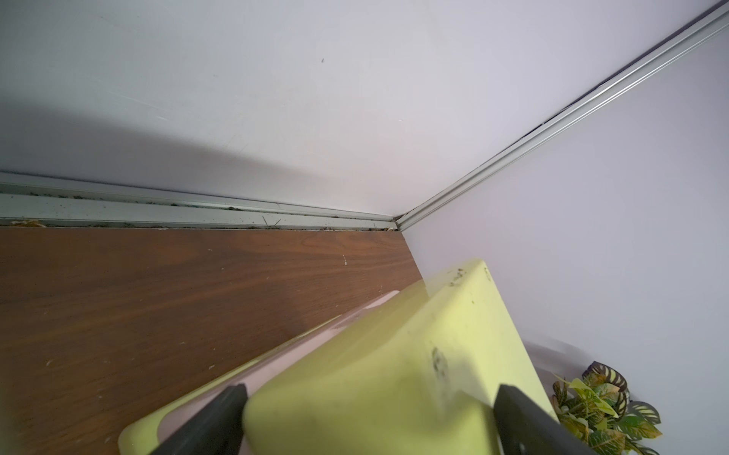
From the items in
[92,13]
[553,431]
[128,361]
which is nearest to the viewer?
[553,431]

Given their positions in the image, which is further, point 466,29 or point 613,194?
point 613,194

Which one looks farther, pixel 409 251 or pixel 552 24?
pixel 409 251

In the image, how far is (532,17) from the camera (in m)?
0.273

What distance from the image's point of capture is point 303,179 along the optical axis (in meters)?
0.371

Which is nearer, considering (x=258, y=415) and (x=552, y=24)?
(x=258, y=415)

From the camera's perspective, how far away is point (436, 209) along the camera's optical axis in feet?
2.324

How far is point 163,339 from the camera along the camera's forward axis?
8.71 inches

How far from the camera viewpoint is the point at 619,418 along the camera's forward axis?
47.6 cm

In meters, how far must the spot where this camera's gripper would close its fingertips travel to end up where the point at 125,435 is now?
0.204

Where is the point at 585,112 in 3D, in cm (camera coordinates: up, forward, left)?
(26.2, 53.1, -45.8)

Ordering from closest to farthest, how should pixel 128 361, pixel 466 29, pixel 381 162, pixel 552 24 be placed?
pixel 128 361, pixel 466 29, pixel 552 24, pixel 381 162

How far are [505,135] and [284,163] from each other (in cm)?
47.0

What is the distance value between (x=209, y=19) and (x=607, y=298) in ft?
2.486

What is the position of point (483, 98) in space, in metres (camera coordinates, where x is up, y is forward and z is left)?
(0.206, 0.379, -0.177)

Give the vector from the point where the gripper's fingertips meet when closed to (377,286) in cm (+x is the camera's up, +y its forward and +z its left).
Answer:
(-2.4, 41.7, -2.6)

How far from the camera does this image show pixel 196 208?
11.84 inches

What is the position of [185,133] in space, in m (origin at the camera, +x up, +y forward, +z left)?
(0.093, 0.224, 0.157)

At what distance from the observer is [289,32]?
0.185 meters

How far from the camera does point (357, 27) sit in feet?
0.663

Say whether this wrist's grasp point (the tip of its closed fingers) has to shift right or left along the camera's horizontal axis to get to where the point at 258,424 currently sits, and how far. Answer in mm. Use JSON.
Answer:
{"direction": "left", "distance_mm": 31}

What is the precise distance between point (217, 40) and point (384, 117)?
0.197 meters

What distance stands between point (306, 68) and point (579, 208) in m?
0.620

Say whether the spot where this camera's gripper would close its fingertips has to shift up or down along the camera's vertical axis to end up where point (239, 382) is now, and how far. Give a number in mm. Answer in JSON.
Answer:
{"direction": "down", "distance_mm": 36}

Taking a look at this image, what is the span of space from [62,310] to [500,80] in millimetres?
513

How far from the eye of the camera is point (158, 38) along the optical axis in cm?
15.6

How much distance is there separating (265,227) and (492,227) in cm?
54.1
